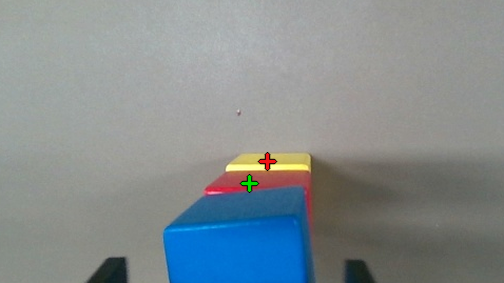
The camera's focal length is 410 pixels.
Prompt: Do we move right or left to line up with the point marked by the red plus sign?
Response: right

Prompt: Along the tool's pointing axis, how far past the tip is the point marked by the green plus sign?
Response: 0.03 meters

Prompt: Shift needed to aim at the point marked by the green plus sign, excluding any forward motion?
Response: 0.00 meters right; 0.03 meters up

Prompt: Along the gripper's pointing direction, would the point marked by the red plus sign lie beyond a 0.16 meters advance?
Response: no

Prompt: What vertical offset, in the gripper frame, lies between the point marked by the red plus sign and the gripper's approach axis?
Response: 0.03 meters up

